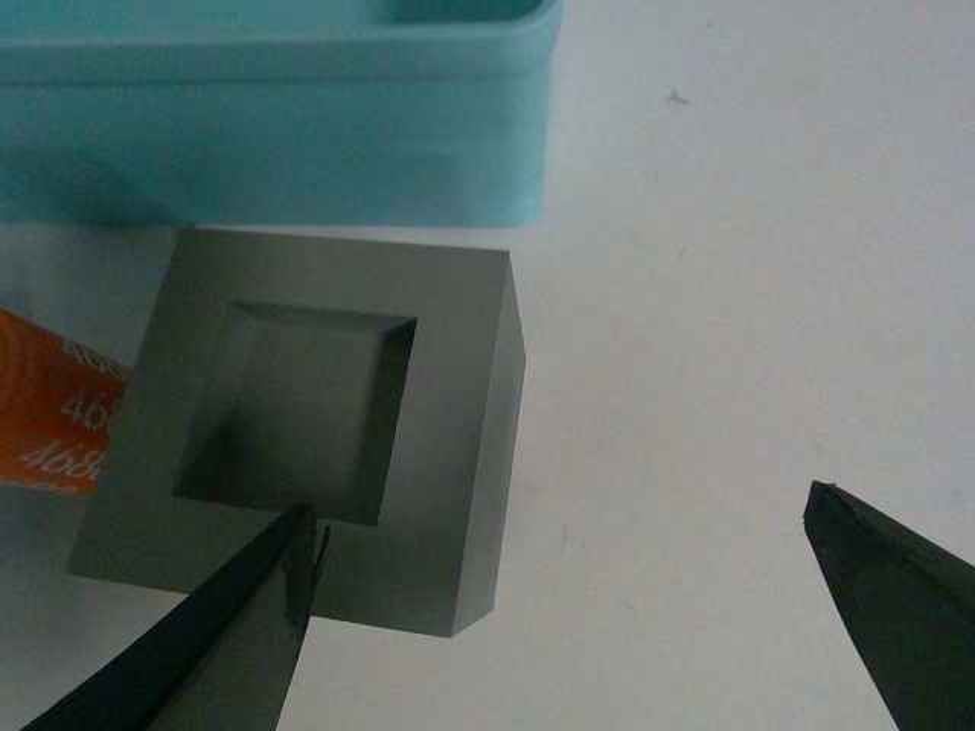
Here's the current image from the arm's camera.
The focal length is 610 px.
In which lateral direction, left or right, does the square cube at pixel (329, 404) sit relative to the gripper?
Left.
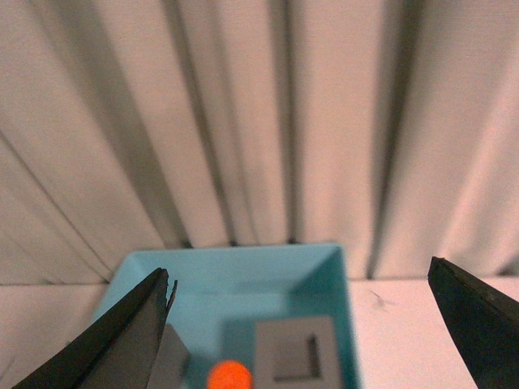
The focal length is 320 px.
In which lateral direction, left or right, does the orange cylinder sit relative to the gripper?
Left.
